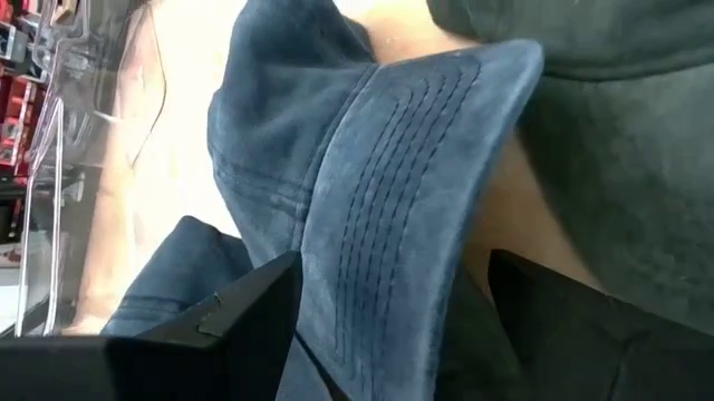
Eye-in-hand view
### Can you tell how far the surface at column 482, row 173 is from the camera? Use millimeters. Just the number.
93

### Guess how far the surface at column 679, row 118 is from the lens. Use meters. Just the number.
0.088

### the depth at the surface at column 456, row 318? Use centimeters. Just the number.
13.6

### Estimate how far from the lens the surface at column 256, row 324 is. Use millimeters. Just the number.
71

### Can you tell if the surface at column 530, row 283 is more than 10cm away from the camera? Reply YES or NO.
NO

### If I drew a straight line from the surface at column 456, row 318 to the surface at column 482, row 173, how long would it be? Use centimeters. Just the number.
6.7

